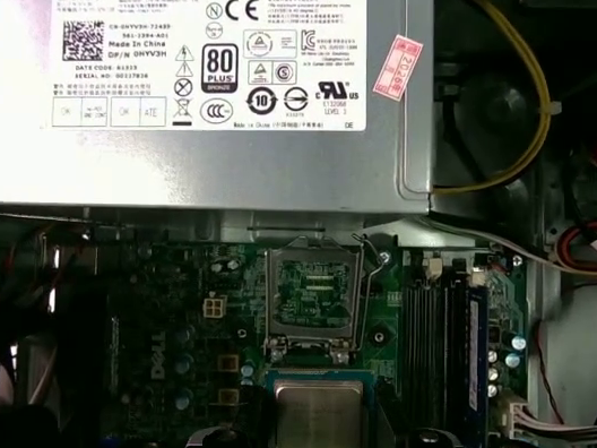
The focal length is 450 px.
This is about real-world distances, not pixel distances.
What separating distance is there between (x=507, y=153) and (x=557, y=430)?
0.481 ft

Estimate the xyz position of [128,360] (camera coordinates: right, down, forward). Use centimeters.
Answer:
(-9.5, 7.6, 24.6)

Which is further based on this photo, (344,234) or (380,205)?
(344,234)

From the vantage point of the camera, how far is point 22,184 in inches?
4.22

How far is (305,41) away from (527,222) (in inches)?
7.95

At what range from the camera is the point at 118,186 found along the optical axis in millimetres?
107

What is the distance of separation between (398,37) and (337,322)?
0.168m

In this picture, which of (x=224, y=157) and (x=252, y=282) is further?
(x=252, y=282)

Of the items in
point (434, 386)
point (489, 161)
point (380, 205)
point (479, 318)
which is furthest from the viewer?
point (489, 161)

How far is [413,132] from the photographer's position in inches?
4.20

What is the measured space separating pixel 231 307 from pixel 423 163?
16.7 cm

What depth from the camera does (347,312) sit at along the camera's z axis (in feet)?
0.802

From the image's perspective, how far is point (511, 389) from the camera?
241 millimetres

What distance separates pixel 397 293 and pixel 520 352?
0.073m

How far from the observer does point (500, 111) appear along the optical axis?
261mm

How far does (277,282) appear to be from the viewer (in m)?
0.247

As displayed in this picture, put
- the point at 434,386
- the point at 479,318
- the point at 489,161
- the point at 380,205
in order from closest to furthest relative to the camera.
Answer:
1. the point at 380,205
2. the point at 479,318
3. the point at 434,386
4. the point at 489,161

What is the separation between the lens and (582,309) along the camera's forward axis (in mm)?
257

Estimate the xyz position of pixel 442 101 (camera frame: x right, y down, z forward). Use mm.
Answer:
(83, -71, 259)

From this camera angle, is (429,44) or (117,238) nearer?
(429,44)

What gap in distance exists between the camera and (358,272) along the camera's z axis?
24.5cm

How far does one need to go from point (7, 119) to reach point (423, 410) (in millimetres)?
229

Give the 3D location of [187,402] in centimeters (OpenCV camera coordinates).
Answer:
(-6.1, 9.8, 24.4)
